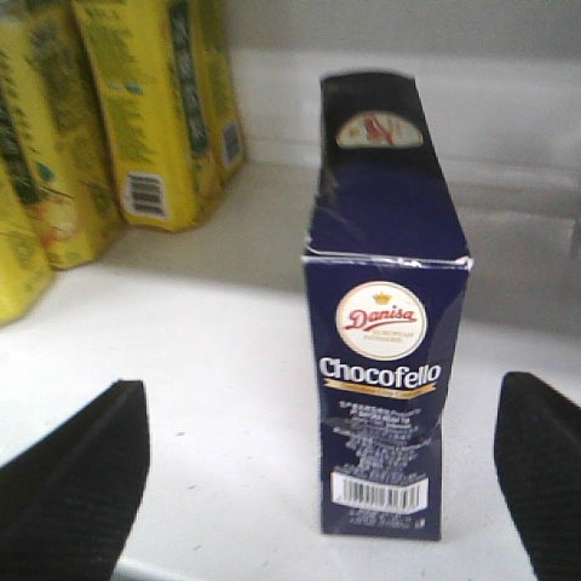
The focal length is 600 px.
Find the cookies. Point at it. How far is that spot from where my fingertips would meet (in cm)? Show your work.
Where the fingertips would meet: at (323, 418), depth ~ 12.0 cm
Cookies: at (384, 364), depth ~ 16.7 cm
Ahead = object depth - fingertip depth = 16.7 - 12.0 = 4.7 cm
Right of the fingertips ~ 1.7 cm
Down from the fingertips ~ -0.3 cm
Total distance = sqrt(ahead**2 + right**2 + down**2) = sqrt(4.7**2 + 1.7**2 + (-0.3)**2) = 5.0 cm
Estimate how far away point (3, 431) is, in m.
0.269
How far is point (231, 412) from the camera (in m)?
0.275
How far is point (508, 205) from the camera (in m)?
0.437
